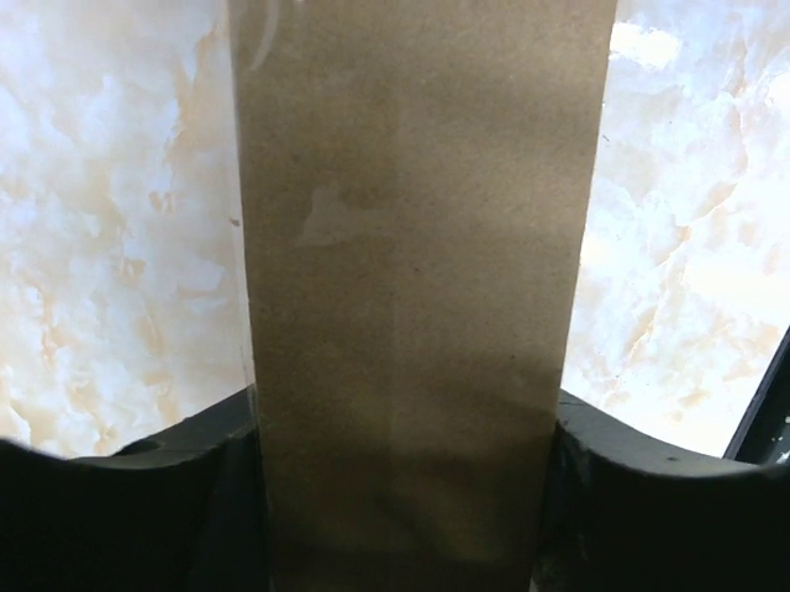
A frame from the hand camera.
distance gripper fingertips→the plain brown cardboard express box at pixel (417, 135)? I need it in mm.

92

